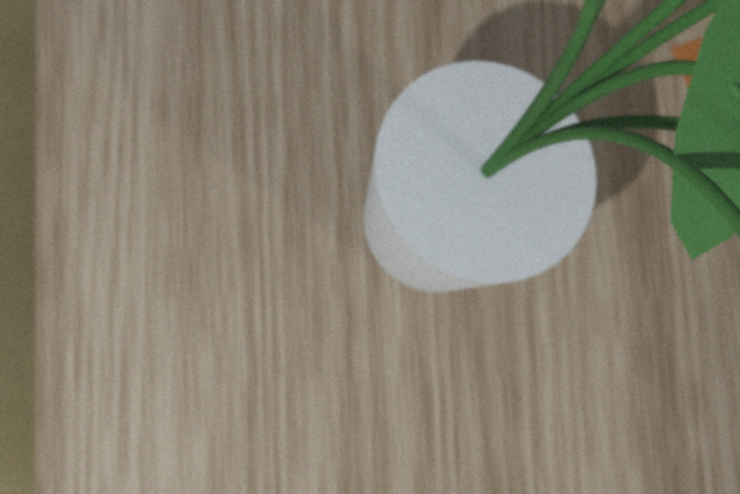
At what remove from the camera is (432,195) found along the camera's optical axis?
517 millimetres

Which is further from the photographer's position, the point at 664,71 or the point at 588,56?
the point at 588,56

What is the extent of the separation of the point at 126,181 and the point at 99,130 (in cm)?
2.3

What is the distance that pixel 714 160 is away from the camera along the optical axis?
37.5cm

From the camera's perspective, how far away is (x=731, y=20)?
37.0cm

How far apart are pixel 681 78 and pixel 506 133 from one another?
137mm

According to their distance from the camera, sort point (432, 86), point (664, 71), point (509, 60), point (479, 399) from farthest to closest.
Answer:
point (509, 60) > point (479, 399) > point (432, 86) > point (664, 71)

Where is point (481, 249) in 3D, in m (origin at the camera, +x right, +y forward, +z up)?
(0.038, 0.516, -0.001)

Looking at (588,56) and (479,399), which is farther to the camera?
(588,56)

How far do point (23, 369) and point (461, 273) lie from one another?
0.956 meters

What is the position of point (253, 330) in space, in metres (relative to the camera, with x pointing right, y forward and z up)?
(-0.044, 0.567, -0.032)

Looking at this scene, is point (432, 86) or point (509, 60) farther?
point (509, 60)

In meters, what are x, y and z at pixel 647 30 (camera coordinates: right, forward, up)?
(0.074, 0.398, 0.058)

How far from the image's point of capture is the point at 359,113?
0.597 meters

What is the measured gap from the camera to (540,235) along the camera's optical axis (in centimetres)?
52.3

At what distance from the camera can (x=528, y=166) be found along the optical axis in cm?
52.8

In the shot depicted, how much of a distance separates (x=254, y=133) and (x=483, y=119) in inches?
4.04

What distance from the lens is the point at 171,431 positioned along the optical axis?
551mm

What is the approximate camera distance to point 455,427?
1.887 feet

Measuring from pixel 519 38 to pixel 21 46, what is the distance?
0.945 metres

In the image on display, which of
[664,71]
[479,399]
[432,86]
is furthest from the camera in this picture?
[479,399]

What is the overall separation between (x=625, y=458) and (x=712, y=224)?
0.748ft

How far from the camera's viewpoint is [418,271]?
1.770 feet
